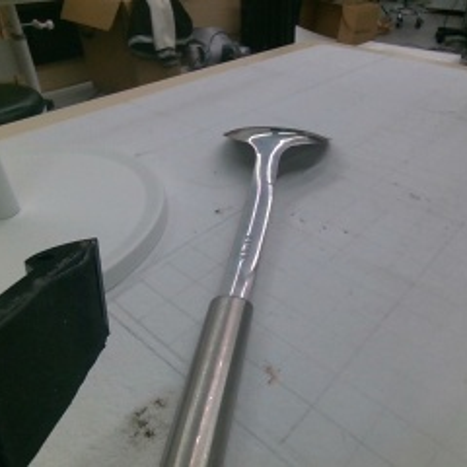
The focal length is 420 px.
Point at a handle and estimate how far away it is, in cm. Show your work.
Pixel: (197, 442)
Edges: (187, 378), (236, 392)
Size in the image = √((236 − 187)² + (392 − 378)²) = 51 px
Actual size ≈ 2.1 cm
Depth = focal length × actual size ÷ size in the image = 420 × 2.1 ÷ 51 = 17.3 cm
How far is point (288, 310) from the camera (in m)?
0.218
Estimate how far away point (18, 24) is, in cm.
164.2
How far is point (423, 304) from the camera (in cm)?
22.3
